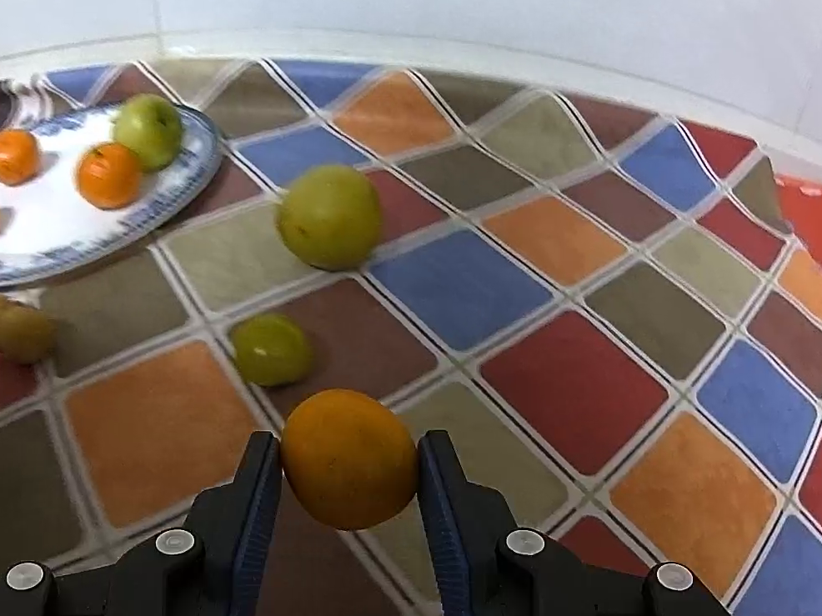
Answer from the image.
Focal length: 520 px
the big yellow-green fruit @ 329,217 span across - 4.8 cm
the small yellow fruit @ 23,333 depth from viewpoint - 19.1 cm
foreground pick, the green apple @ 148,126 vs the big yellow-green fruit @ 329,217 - the big yellow-green fruit
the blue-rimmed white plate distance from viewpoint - 26.6 cm
